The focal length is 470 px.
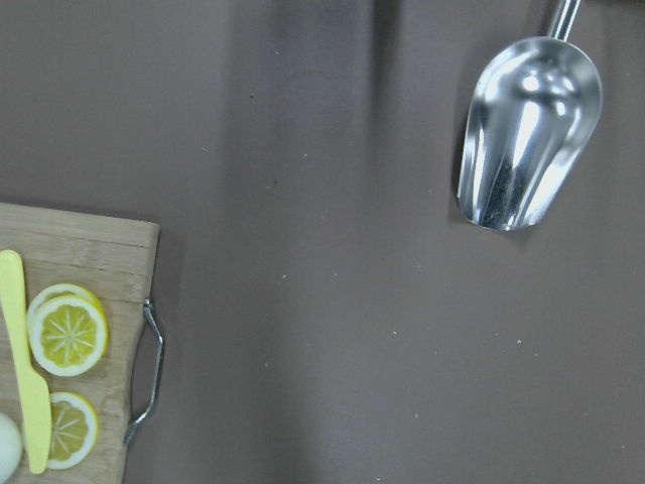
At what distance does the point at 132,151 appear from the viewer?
0.393 meters

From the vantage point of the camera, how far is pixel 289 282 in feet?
1.274

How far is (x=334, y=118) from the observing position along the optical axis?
39.6 cm

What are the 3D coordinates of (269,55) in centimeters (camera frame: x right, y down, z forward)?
(-4.6, -15.8, 39.9)

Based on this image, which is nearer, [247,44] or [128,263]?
[128,263]

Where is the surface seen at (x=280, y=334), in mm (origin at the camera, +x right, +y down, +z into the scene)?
(-36, 78, 386)

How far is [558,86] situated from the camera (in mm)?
364

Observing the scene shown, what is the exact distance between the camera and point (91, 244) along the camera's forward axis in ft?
1.221

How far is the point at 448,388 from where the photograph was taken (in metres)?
0.384

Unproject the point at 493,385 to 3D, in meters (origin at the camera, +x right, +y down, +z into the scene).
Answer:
(0.140, 0.120, 0.385)

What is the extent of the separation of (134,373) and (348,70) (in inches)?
12.21

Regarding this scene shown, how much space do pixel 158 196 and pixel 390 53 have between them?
23.1 centimetres

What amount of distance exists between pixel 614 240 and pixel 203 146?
355mm

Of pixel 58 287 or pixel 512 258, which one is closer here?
pixel 58 287

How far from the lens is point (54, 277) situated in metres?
0.370

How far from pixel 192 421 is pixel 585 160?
1.292 feet

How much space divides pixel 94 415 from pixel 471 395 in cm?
30.1

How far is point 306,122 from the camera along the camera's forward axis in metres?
0.396

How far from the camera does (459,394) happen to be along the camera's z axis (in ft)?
1.260

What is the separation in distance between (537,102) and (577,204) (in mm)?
94
